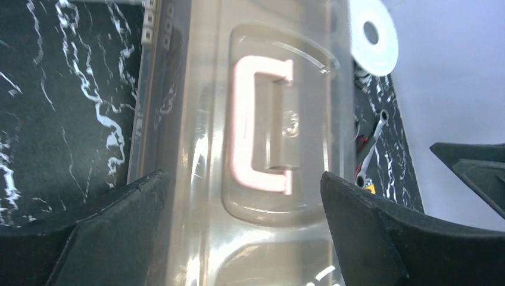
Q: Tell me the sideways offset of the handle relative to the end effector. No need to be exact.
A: With respect to the gripper tips, the lateral displacement of the handle is 7 mm to the right.
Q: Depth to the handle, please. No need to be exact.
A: The handle is at a depth of 218 mm.
